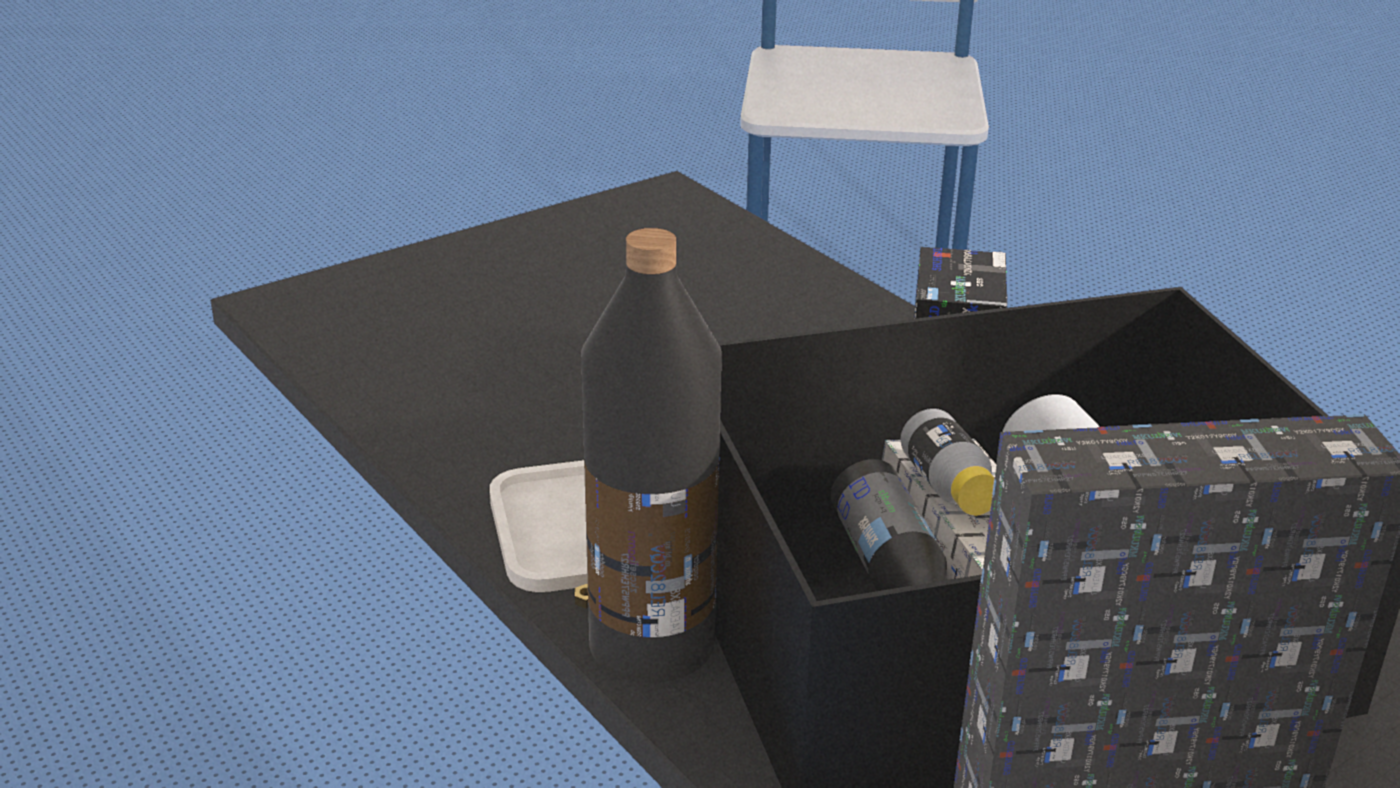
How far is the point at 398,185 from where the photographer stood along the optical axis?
369.5cm

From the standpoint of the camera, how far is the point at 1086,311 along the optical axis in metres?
1.211

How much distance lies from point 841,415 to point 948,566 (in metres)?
0.174

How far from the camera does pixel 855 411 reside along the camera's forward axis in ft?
3.939

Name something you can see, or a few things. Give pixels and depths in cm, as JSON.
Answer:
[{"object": "bottle", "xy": [949, 460], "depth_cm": 106.8}]

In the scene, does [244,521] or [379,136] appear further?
[379,136]

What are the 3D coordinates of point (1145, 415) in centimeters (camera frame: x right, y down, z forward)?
(35.6, 1.7, 128.0)

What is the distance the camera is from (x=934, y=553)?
1.053 meters

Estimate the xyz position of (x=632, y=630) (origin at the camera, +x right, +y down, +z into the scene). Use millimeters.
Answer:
(-45, 157, 1064)

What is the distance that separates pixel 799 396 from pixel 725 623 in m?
0.186

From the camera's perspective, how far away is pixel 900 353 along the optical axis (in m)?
1.185

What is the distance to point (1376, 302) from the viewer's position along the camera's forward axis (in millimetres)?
3263

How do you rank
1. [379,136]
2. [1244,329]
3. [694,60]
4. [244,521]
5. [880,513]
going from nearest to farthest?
[880,513], [244,521], [1244,329], [379,136], [694,60]

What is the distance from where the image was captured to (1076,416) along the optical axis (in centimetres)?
104.5

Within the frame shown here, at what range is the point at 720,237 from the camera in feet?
5.521

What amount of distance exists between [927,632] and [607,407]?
23.6 centimetres

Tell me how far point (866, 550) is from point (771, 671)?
0.410ft

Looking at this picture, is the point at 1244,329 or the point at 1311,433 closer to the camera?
the point at 1311,433
